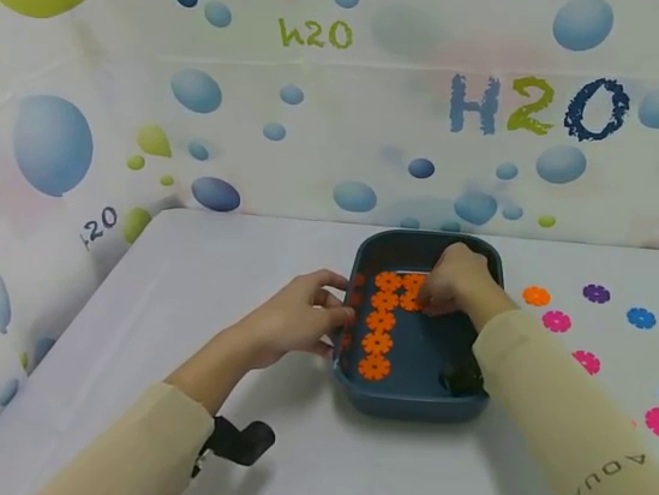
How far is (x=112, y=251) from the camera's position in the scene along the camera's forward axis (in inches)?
31.58

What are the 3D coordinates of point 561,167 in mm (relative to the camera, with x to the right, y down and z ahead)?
(285, -108, 670)

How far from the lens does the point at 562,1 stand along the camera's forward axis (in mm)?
519

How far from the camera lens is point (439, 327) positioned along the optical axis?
0.660 m

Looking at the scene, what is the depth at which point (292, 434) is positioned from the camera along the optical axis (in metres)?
0.560

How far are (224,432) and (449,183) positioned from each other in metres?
0.419

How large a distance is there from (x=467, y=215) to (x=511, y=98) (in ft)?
0.652

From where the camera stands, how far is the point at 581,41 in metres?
0.545

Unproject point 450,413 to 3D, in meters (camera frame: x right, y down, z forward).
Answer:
(0.118, 0.176, 0.556)

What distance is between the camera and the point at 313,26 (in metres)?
0.596

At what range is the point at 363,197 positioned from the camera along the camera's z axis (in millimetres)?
764

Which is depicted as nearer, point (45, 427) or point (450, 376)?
point (450, 376)

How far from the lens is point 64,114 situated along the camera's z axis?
0.678 m

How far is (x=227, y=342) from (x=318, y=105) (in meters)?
0.339

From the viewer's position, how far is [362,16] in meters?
0.575

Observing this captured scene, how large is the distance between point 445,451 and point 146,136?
21.46 inches

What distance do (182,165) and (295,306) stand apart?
14.11 inches

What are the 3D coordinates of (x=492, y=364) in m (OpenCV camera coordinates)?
(0.132, 0.105, 0.461)

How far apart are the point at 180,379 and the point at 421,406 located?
228 millimetres
